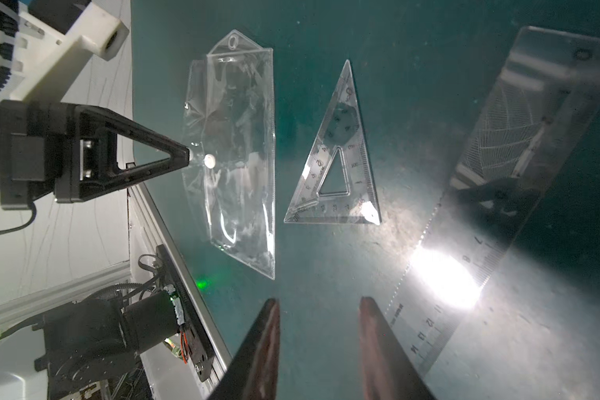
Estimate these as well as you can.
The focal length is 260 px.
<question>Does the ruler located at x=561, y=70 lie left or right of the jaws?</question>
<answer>right</answer>
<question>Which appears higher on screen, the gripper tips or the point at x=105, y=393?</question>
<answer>The gripper tips.</answer>
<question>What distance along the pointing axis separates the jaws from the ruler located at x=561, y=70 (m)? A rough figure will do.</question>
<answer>About 0.03 m.</answer>
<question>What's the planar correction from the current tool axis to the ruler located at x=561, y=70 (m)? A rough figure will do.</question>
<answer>0.08 m to the right / 0.07 m up.</answer>
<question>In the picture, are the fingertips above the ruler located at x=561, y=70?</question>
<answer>No.</answer>
